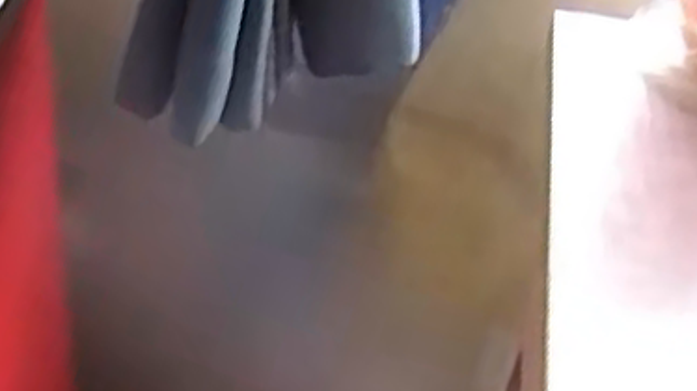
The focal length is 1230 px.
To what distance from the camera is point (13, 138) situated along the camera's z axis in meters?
0.833

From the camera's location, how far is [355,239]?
1.385 meters

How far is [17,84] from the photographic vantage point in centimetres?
84.1

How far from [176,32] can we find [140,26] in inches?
1.32

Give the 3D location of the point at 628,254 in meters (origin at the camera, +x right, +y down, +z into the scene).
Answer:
(0.124, 0.026, 0.561)

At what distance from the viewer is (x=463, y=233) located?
4.256 ft

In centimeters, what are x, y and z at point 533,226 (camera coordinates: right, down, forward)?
(17.8, 3.0, 121.7)

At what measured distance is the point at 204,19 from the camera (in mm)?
760

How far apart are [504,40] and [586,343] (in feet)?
1.844

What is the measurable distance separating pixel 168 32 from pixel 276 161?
23.75 inches

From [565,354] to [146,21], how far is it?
1.321 feet

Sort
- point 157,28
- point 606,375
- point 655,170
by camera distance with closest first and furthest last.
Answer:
1. point 606,375
2. point 655,170
3. point 157,28

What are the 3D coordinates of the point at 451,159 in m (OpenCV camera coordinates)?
(0.095, -0.033, 1.158)

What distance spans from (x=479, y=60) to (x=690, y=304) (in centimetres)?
54.9

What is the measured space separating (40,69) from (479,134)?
0.402 meters

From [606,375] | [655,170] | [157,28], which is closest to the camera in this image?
[606,375]

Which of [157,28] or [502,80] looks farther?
[502,80]

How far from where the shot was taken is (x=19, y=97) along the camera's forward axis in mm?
840

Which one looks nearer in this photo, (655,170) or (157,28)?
(655,170)

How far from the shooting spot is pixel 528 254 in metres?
1.279

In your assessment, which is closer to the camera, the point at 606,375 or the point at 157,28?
the point at 606,375

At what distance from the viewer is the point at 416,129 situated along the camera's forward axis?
3.728 feet

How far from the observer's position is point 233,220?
52.68 inches
